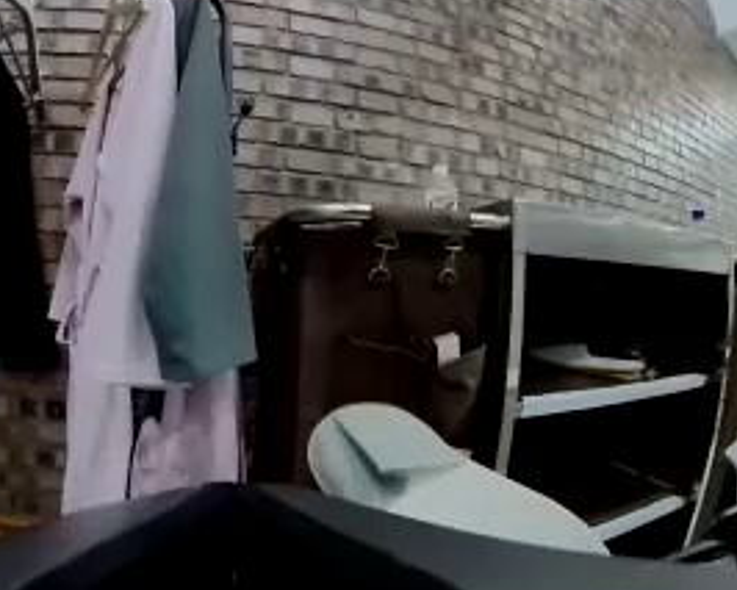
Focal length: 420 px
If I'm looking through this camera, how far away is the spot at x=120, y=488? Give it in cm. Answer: 50.5 centimetres.
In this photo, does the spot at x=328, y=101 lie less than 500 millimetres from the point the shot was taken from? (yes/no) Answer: No.
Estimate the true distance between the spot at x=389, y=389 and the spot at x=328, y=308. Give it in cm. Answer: 13.6 centimetres.
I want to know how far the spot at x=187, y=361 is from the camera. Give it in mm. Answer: 419 millimetres.
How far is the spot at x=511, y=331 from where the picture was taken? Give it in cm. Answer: 63.7 centimetres.
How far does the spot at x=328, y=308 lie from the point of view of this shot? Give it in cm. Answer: 57.6 centimetres.
